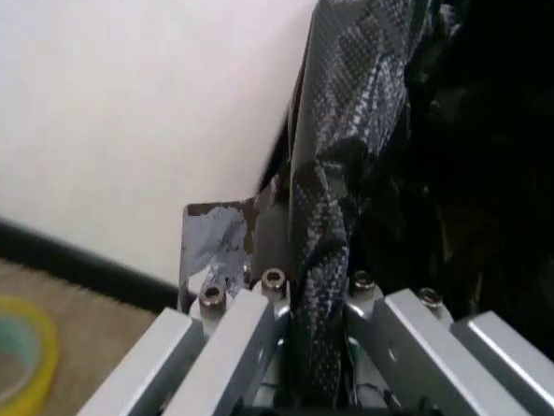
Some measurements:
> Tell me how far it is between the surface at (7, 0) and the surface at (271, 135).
Best guess: 29.9 cm.
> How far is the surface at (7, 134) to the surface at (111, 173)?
Straight line: 11.5 cm.
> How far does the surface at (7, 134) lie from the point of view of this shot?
Maybe 34.6 cm.
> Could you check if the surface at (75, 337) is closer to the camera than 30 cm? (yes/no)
No.
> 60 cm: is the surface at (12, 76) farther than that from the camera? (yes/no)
No.
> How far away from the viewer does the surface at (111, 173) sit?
It's 38.9 cm away.
